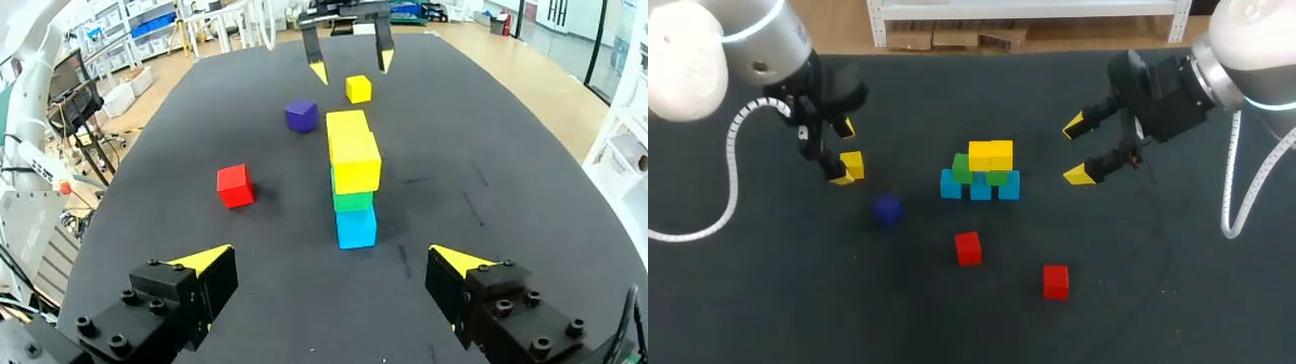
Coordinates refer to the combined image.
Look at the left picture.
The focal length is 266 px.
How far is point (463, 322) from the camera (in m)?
0.066
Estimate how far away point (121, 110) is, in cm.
210.7
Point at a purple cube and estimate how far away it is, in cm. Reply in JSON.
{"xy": [301, 115], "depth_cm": 32.4}
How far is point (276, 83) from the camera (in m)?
0.463
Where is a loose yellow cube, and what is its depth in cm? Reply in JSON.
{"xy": [358, 89], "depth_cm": 38.2}
